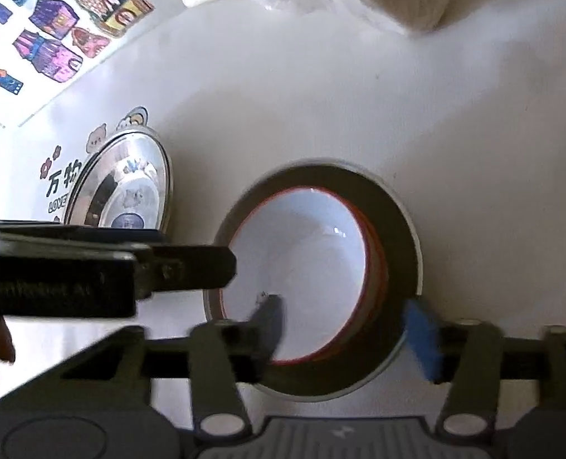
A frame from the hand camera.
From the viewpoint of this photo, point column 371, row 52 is 10.9 inches away.
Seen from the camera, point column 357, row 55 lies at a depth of 11.1 inches.
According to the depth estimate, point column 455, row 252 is 8.3 inches from the camera.
